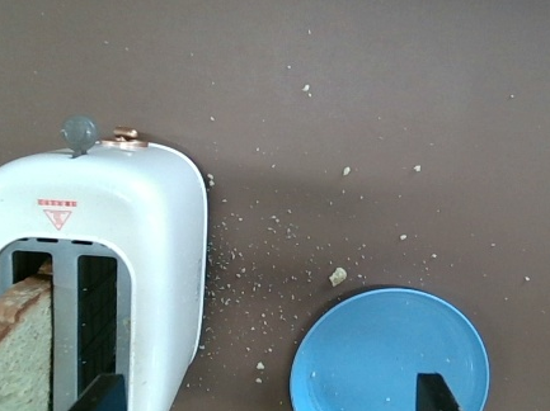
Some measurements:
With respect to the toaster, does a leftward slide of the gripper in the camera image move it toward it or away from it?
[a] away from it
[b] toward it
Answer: b
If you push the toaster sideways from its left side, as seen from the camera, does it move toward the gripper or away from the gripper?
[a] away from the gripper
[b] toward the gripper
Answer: b
